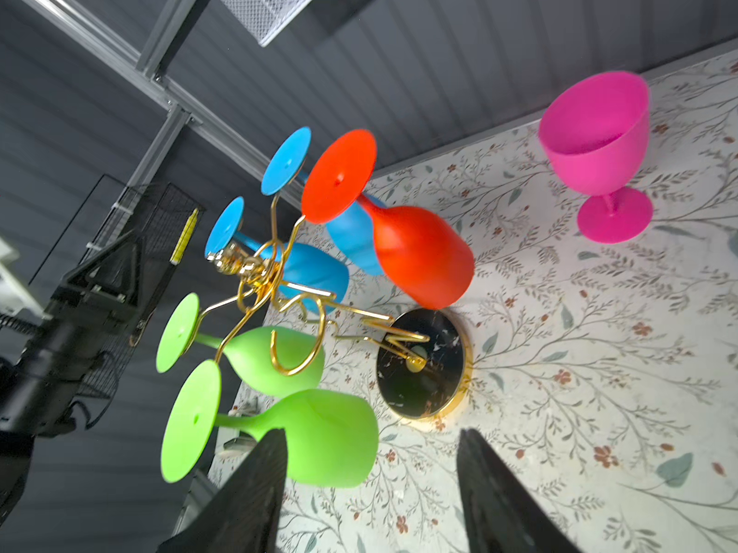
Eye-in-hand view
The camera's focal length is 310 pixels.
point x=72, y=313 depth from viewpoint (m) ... 0.308
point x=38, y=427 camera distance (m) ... 0.314
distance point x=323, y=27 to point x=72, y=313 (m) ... 0.521
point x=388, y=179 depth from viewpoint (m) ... 0.721
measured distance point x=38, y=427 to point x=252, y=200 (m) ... 0.673
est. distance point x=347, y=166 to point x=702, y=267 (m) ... 0.368
